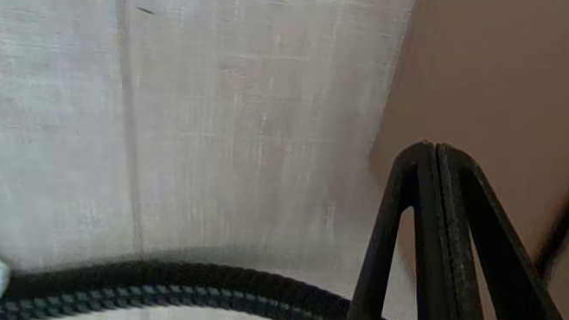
> What's the depth of the point at [317, 302] in this frame in m? Tell me briefly.
It's 0.260 m away.
> what is distance of the point at [326, 195] to the camera
(Unit: m) Tell me briefly.
That's 0.306 m.
> What is the depth value of the point at [22, 227] in m? Tell me briefly.
Around 0.284 m.
> I'd like to know which is nearer the camera: the point at [27, 98] or the point at [115, 296]. Tell me briefly.
The point at [27, 98] is in front.
> Distance of the point at [263, 164] from the lens in m? Tell me briefly.
0.289 m.
